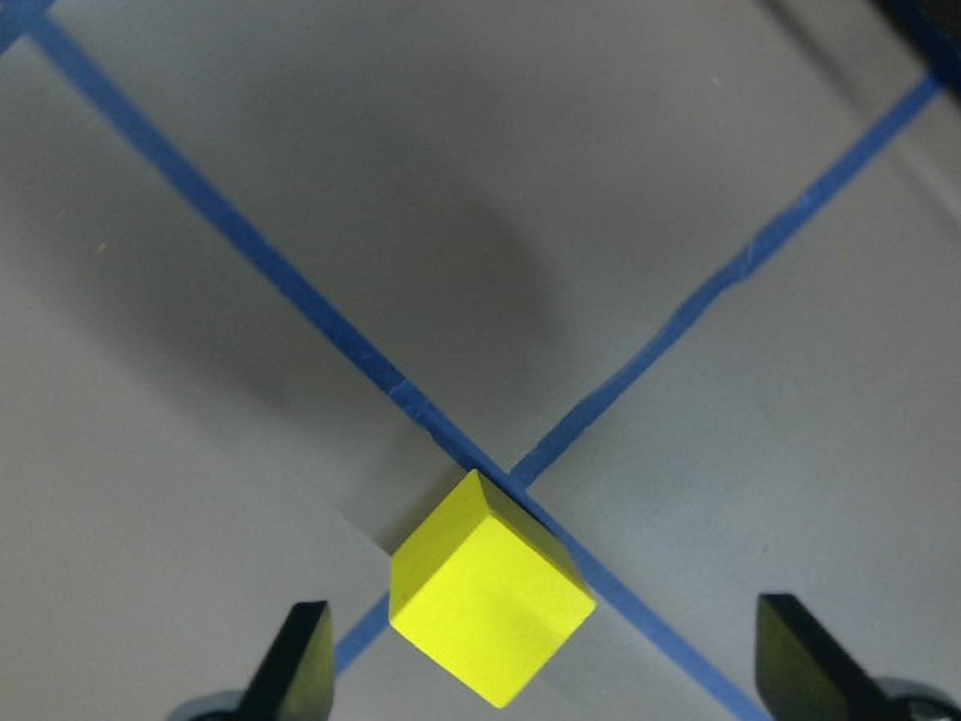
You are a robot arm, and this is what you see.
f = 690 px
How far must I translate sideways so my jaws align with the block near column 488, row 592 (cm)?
left by 1.1 cm

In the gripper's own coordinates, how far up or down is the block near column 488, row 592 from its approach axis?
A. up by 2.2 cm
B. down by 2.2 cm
B

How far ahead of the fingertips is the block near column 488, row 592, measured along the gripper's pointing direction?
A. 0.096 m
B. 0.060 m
B

